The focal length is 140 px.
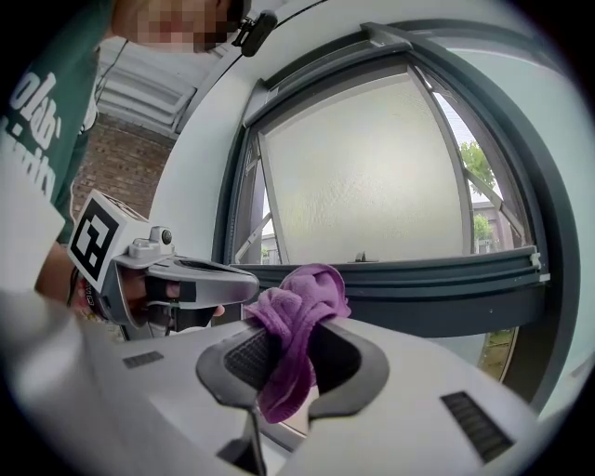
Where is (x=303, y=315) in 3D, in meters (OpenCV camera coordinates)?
(0.004, 0.048, 0.085)

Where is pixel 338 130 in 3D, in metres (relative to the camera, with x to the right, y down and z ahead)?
(0.170, -0.451, 0.471)

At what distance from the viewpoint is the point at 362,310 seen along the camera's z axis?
22.3 centimetres

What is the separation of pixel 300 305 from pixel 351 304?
7.47 inches

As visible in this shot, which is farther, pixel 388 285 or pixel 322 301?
pixel 388 285

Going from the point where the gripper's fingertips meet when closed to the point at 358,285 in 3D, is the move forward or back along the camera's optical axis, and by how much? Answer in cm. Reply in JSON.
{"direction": "forward", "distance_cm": 11.7}

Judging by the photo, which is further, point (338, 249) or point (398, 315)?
point (338, 249)

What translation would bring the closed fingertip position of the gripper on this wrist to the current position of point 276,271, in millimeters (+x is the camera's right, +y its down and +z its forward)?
(-43, 19, 232)

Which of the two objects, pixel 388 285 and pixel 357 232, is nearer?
pixel 388 285

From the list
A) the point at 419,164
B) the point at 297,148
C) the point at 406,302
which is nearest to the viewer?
the point at 406,302

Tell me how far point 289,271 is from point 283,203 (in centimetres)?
43.0

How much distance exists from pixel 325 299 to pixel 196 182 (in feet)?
1.97

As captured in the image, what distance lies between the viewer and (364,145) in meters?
0.43

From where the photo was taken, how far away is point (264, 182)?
671 mm

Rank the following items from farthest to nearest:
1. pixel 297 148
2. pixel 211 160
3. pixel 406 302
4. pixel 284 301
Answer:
pixel 297 148 > pixel 211 160 > pixel 406 302 > pixel 284 301

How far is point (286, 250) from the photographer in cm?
67.9

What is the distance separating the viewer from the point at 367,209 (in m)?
0.46

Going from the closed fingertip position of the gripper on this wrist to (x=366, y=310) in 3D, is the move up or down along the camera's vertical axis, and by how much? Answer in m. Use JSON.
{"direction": "down", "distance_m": 0.068}

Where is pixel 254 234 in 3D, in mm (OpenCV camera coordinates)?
(-188, -30, 601)

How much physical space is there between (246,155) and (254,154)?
67mm

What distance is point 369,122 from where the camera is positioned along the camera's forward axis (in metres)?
0.40

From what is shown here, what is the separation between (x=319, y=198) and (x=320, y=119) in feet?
1.21

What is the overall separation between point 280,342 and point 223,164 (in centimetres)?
70.0

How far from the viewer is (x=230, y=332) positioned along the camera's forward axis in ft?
0.22

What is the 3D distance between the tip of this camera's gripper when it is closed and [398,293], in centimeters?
18.4

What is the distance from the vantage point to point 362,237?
48.2 cm

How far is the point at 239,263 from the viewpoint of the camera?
52.0 centimetres
